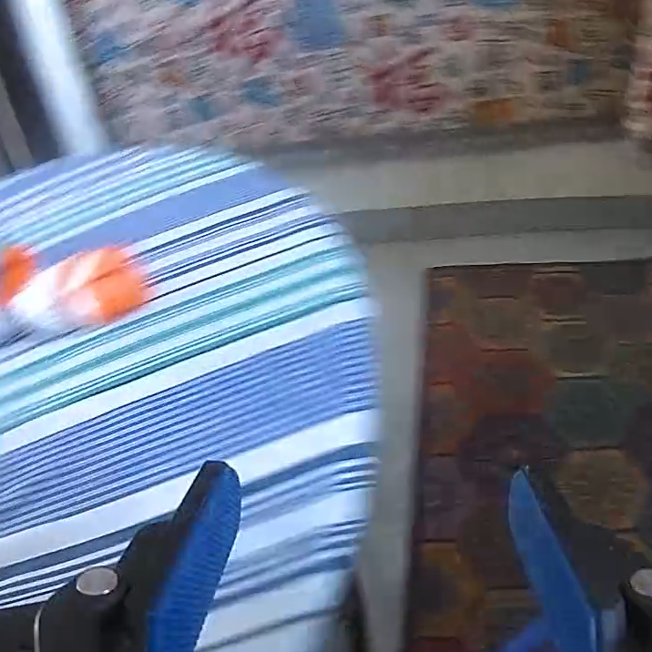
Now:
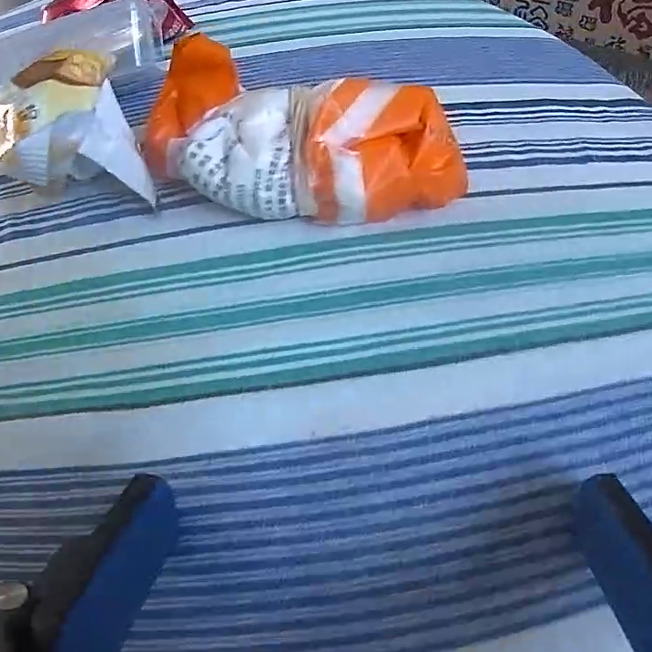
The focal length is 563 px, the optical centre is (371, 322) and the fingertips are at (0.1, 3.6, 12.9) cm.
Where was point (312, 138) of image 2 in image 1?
[61, 291]
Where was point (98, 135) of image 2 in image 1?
out of view
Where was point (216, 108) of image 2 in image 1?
[22, 286]
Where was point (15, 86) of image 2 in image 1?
out of view
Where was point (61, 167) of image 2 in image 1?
out of view
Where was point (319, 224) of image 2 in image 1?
[78, 333]
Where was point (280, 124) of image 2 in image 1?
[50, 287]
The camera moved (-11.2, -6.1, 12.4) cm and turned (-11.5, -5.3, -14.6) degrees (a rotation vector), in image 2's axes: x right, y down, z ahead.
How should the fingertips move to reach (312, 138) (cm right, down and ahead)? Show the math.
Same point in image 1: (61, 291)
Lens distortion: too large to triangulate
Depth: about 15.3 cm
Right of the camera: about -1.7 cm
Down from the camera: about -5.2 cm
From the fingertips = (right, down, depth) - fingertips = (-1.7, -5.2, 15.3) - (0.1, 3.6, 12.9) = (-1.8, -8.8, 2.4) cm
Would closing now pinch that exact spot? no
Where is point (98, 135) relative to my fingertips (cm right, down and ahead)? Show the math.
Same point in image 1: out of view, so can't triangulate
Depth: about 15.3 cm
Right of the camera: about -8.5 cm
Down from the camera: about -5.8 cm
From the fingertips = (right, down, depth) - fingertips = (-8.5, -5.8, 15.3) - (0.1, 3.6, 12.9) = (-8.6, -9.4, 2.4) cm
Would closing now pinch that exact spot? no
